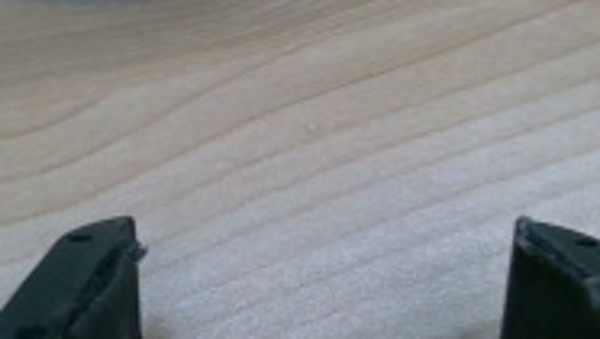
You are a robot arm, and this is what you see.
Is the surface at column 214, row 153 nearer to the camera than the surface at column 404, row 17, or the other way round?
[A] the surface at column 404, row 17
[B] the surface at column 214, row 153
B
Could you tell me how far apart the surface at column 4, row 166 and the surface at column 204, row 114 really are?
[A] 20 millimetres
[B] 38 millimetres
B
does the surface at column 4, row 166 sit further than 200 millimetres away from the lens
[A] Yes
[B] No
B
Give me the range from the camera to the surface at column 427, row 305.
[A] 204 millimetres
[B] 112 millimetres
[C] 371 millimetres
B
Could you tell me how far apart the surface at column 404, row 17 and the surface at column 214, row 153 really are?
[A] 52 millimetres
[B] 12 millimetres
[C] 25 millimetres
A
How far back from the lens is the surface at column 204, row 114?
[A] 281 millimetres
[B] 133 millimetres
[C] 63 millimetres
B
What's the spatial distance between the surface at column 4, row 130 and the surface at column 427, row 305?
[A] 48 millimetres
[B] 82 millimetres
B
